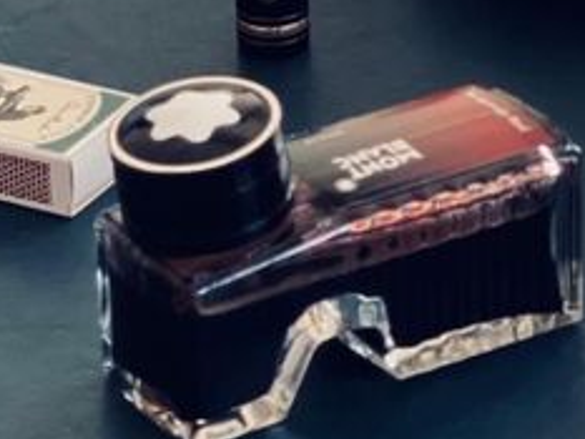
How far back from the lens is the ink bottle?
80.1 cm or so.

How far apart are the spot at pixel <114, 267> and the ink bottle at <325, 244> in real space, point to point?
Straight line: 4.2 cm.

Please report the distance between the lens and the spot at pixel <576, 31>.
The depth is 92.2 cm.

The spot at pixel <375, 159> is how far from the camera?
About 82.2 cm from the camera.

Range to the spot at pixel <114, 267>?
80.7 cm.

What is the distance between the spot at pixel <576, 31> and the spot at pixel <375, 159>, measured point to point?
About 11.3 cm apart.

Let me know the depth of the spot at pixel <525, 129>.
It's roughly 83.0 cm from the lens.

